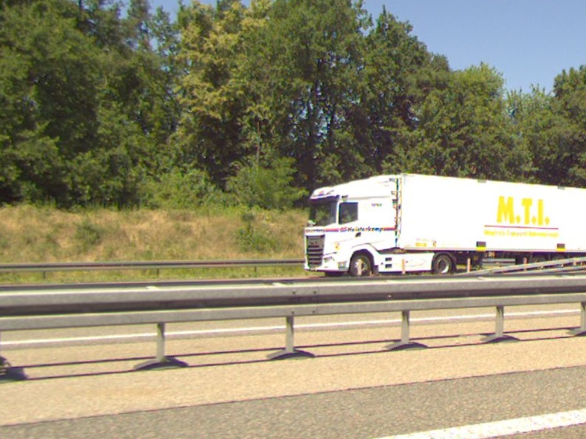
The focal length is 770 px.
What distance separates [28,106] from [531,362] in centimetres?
4229

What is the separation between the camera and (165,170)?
51.6 m

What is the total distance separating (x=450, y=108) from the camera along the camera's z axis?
152ft

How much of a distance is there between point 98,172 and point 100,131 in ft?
7.16

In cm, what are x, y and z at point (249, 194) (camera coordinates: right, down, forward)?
(-254, -152, 5064)

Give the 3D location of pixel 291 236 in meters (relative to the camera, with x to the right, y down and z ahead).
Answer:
(0.05, 0.81, 39.82)

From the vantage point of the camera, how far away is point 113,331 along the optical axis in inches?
399

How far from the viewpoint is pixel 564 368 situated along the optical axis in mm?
6835

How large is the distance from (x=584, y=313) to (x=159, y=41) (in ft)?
238

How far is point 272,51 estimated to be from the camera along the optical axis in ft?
155

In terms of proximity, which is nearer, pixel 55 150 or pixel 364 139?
pixel 55 150

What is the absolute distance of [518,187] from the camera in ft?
113

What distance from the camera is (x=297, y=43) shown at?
45.9 metres

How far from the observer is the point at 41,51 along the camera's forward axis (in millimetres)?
44154

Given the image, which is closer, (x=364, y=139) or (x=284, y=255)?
(x=284, y=255)

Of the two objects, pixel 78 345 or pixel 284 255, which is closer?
pixel 78 345

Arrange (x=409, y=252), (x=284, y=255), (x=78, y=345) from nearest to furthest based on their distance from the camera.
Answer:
1. (x=78, y=345)
2. (x=409, y=252)
3. (x=284, y=255)

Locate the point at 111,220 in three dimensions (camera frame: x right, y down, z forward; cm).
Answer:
(-792, 3, 3722)

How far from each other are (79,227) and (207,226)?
18.5 feet

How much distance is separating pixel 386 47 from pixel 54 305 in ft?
153

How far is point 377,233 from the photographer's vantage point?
31344 millimetres

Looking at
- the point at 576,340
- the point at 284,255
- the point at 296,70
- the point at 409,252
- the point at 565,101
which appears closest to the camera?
the point at 576,340

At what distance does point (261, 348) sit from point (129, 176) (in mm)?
42192
